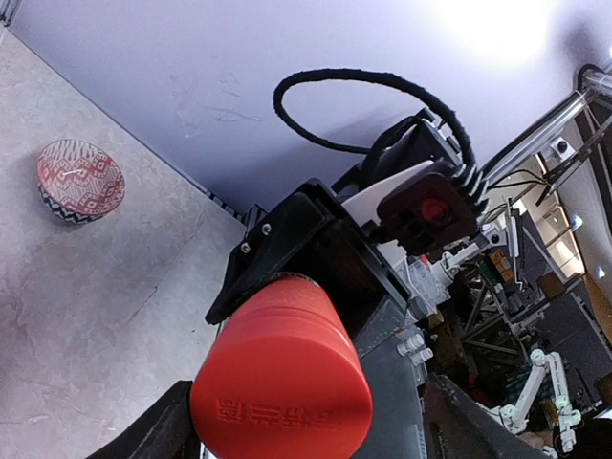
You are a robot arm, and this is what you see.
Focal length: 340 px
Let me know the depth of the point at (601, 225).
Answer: Roughly 3.658 m from the viewpoint.
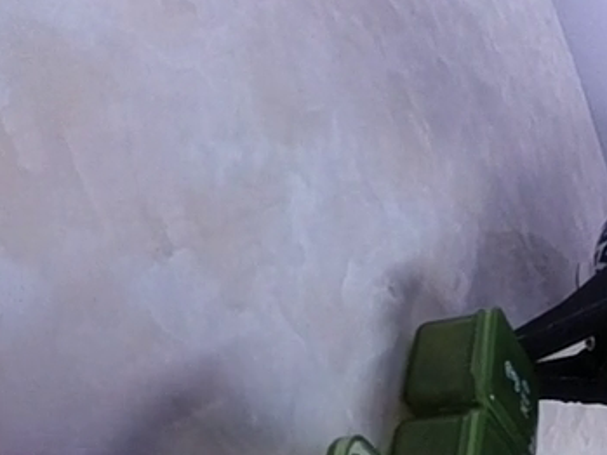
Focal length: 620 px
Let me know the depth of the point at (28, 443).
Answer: Roughly 0.077 m from the viewpoint.
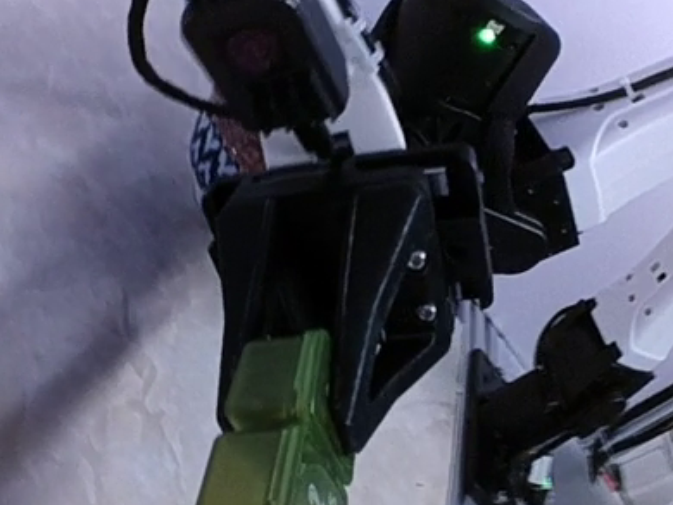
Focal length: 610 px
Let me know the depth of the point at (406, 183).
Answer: Roughly 0.184 m from the viewpoint.
